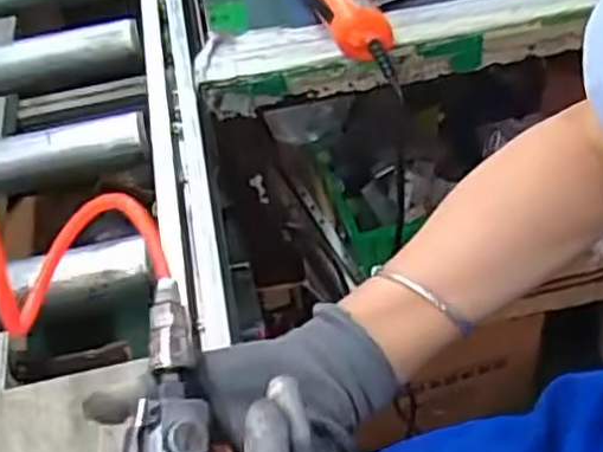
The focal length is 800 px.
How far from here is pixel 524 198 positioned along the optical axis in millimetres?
442

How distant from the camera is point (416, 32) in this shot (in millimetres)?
675

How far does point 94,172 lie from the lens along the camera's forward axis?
717 millimetres

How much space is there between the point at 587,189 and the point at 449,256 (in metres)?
0.08

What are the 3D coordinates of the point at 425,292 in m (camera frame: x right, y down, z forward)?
(0.067, 0.036, 0.431)

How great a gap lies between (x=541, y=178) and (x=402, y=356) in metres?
0.12

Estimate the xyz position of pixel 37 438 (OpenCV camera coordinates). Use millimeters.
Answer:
(-156, 126, 483)

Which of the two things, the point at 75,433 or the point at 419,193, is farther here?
the point at 419,193

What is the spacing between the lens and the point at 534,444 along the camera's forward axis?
0.51m

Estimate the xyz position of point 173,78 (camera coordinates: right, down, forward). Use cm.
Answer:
(-11.4, -13.2, 72.1)

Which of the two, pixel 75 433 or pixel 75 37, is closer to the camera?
pixel 75 433

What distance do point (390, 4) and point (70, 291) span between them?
365 millimetres

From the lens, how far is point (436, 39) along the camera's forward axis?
67.1cm

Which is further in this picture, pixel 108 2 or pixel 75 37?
pixel 108 2

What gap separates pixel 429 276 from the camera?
1.419 feet

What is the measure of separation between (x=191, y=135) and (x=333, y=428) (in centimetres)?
33.2

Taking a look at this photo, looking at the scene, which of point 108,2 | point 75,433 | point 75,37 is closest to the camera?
point 75,433

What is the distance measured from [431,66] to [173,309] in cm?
37.6

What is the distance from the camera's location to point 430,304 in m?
0.43

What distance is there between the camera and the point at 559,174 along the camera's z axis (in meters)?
0.44

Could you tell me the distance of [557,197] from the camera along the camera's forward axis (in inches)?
17.20

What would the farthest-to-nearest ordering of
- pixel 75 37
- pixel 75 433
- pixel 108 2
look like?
pixel 108 2
pixel 75 37
pixel 75 433

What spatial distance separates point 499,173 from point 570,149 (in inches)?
1.60
